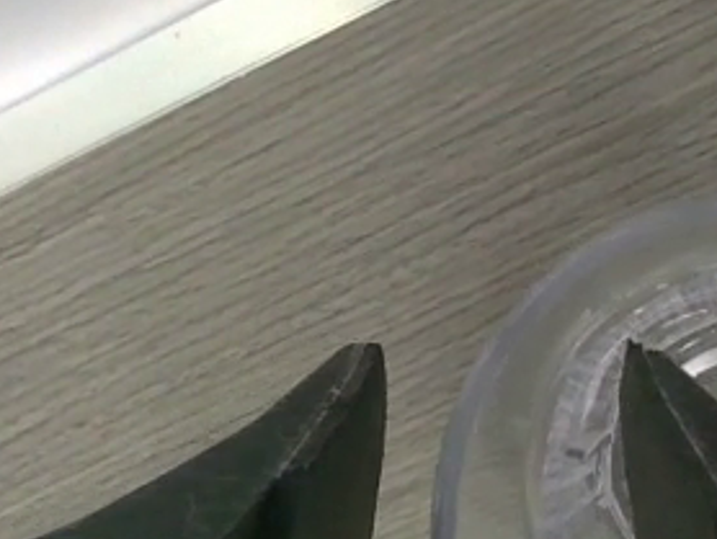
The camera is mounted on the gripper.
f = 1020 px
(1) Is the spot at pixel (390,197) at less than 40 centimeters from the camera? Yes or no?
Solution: yes
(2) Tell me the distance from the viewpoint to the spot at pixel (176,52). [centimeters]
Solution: 25.9 centimeters
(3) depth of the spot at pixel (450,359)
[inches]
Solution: 8.5 inches
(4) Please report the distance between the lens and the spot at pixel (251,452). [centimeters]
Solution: 10.4 centimeters
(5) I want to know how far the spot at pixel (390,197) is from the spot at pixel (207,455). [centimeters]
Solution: 12.6 centimeters
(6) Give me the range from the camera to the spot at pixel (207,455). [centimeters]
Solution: 10.4 centimeters
